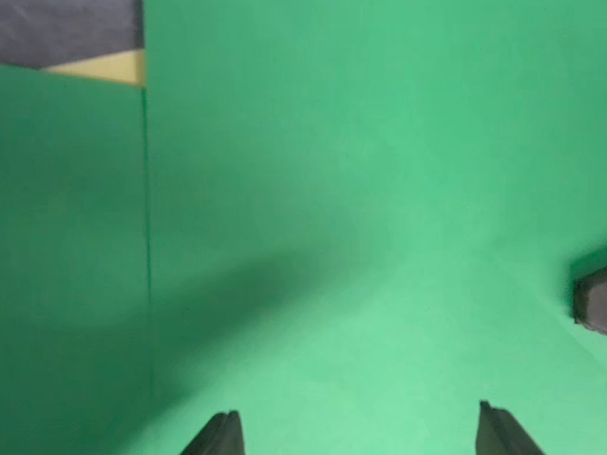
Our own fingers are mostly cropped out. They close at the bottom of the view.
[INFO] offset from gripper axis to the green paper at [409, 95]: Right: 21 millimetres, up: 59 millimetres.
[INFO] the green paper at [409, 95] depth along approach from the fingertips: 88 millimetres.
